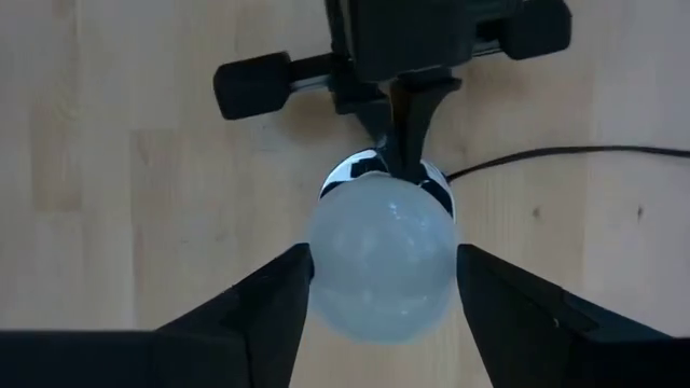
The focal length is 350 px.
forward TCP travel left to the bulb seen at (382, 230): 6 millimeters
